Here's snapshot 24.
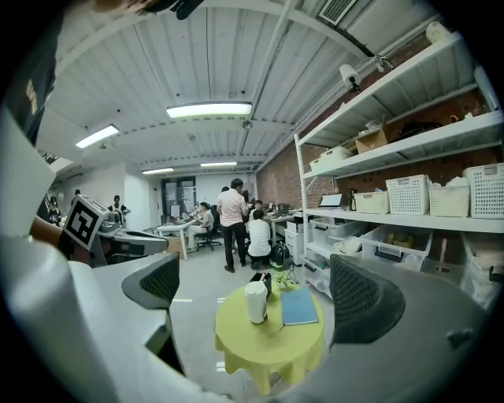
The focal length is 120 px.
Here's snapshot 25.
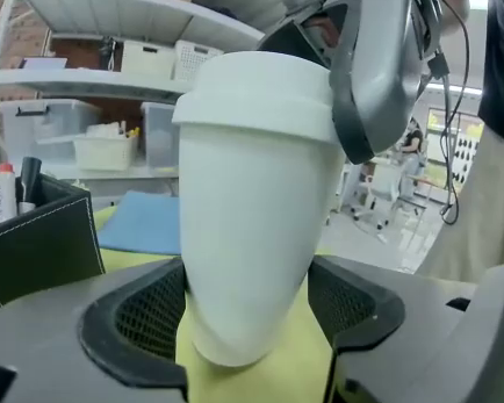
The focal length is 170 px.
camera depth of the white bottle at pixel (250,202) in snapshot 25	5 cm.
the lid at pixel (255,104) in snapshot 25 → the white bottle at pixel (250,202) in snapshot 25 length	3 cm.
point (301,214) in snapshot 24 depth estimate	182 cm.
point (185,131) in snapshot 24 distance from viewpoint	205 cm.
